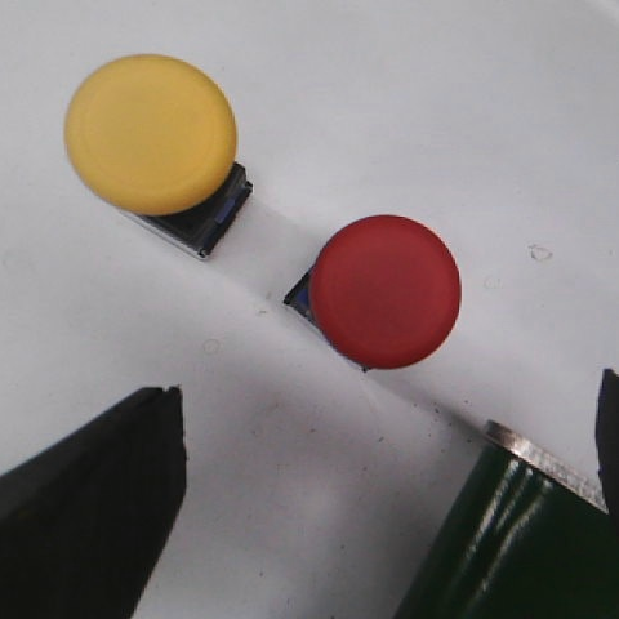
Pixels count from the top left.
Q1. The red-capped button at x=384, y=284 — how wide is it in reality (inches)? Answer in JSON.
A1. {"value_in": 1.5}

